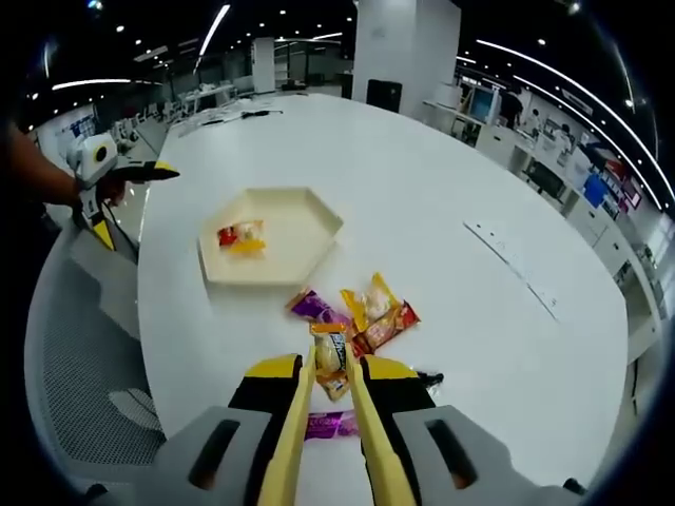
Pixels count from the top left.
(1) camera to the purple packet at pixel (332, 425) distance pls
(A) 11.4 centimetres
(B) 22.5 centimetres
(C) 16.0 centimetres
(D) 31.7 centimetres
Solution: C
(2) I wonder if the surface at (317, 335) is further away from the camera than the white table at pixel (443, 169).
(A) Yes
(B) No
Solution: B
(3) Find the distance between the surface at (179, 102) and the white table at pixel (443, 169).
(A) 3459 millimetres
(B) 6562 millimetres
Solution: B
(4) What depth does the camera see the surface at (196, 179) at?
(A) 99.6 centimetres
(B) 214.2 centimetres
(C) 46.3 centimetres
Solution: C
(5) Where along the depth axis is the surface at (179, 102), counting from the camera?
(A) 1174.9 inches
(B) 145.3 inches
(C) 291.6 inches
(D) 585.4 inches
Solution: B
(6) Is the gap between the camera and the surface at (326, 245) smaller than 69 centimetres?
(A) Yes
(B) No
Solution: A
